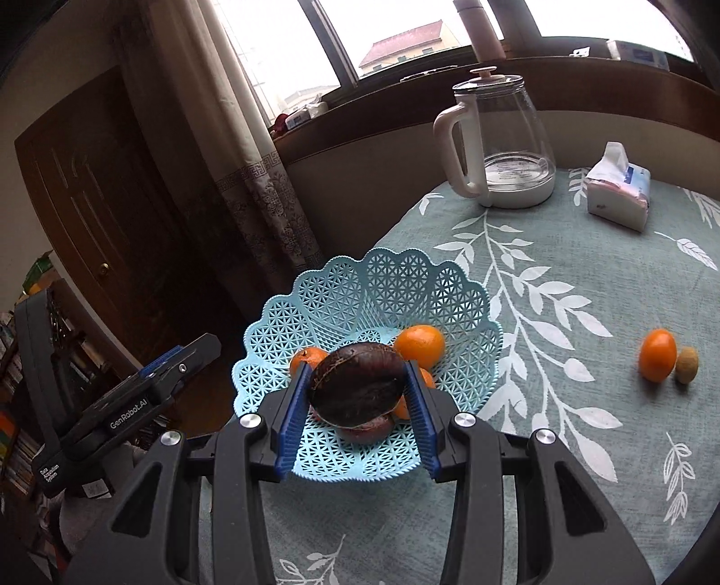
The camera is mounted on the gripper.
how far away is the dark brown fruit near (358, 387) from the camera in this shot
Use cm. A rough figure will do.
10
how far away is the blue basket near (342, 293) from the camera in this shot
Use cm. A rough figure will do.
29
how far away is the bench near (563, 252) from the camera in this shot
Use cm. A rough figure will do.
24
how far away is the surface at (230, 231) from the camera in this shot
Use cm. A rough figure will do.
123
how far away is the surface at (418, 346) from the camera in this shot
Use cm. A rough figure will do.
21
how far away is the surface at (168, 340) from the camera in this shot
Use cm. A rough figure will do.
143
